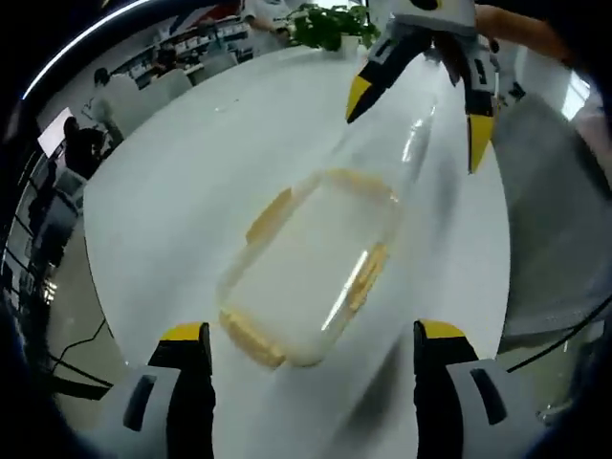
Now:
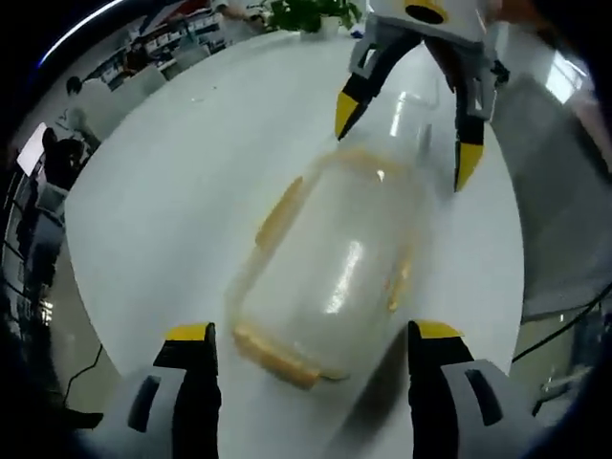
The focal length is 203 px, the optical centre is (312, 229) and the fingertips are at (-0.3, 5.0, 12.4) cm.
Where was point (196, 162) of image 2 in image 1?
[211, 166]
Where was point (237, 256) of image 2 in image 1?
[232, 249]
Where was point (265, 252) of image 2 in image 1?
[254, 249]
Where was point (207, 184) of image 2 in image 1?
[217, 187]
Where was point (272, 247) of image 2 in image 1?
[261, 246]
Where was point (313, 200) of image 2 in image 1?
[302, 209]
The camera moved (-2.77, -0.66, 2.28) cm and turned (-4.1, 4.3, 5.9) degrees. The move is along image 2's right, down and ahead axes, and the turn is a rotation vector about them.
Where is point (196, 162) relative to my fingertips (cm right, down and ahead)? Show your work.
Match in image 1: (211, 166)
Lens distortion: too large to triangulate
Depth by eye ≈ 21.9 cm
Right of the camera ≈ -14.8 cm
Down from the camera ≈ -8.6 cm
Offset = (right, down, depth) - fingertips = (-14.8, -8.6, 21.9) - (-0.3, 5.0, 12.4) = (-14.5, -13.6, 9.5) cm
Between the fingers? no
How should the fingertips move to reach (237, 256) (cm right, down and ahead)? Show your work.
Match in image 1: (232, 249)
Lens distortion: small
Corrected for the turn = (232, 249) rotated by (4.1, -4.3, -5.9) degrees = (216, 244)
Parallax in x = 216 - 237 = -21 px
Pixels from centre = 216 - 312 = -96 px
Depth = (focal length * move right - pixels from centre * move ahead) / parallax = (203 * (-2.77) - (-96) * 2.28) / (-21) = (-562.31 - (-218.88)) / (-21) = -343.43 / (-21) = 16.4 cm
Right of the camera ≈ -6.3 cm
Down from the camera ≈ 2.3 cm
Offset = (right, down, depth) - fingertips = (-6.3, 2.3, 16.4) - (-0.3, 5.0, 12.4) = (-6.0, -2.7, 4.0) cm
Between the fingers? no
